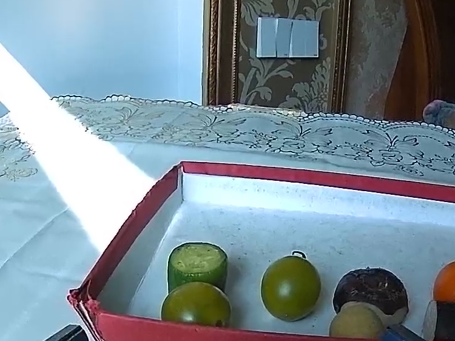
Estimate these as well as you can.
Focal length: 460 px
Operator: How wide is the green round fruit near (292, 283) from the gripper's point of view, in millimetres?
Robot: 33 millimetres
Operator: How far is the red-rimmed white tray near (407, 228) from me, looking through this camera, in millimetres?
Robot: 345 millimetres
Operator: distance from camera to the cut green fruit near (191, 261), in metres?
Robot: 0.246 metres
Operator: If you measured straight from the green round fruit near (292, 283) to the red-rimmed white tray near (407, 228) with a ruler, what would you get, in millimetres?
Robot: 157 millimetres
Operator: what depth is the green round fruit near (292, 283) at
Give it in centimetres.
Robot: 23.4 centimetres
